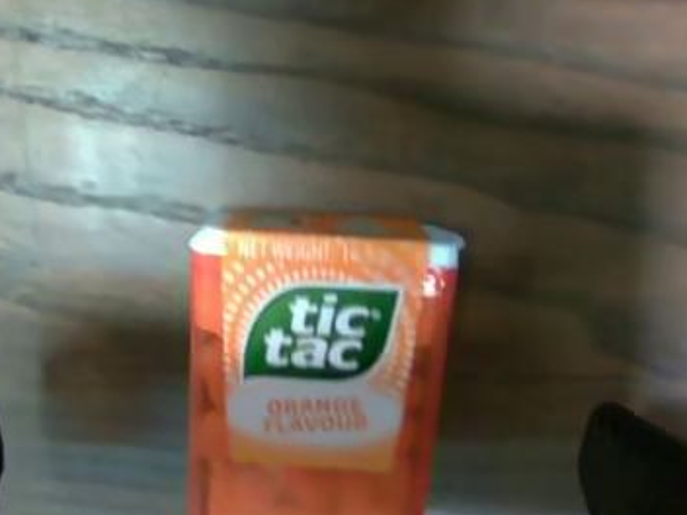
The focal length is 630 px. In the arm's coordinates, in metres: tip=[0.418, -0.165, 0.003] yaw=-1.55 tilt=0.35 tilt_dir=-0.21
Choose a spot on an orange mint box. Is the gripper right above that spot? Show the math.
Orange mint box: at (323, 289)
Where the gripper would land: (278, 440)
Offset right in the image ≈ 0.006 m
Offset up in the image ≈ 0.025 m
Image right, in the arm's axes = (cos(yaw), sin(yaw)) = (cos(-1.55), sin(-1.55)) = (0.021, -1.000)
Image up, in the arm's axes = (-sin(yaw), cos(yaw)) = (1.000, 0.021)
Move = offset right × image right + offset up × image up = 0.006 × (0.021, -1.000) + 0.025 × (1.000, 0.021) = (0.025, -0.005) m
New position = tip + move = (0.418, -0.165) + (0.025, -0.005) = (0.443, -0.170) m
Distance to move = √(0.025² + (-0.005)²) = 0.025 m
Lined up (within 0.02 m)? 0.025 ≥ 0.02, so no
